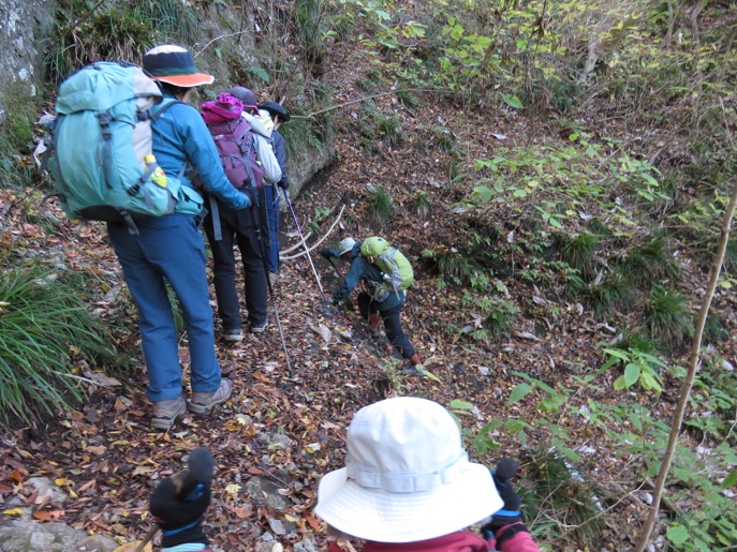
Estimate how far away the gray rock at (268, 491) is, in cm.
353.7
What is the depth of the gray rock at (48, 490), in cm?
291.8
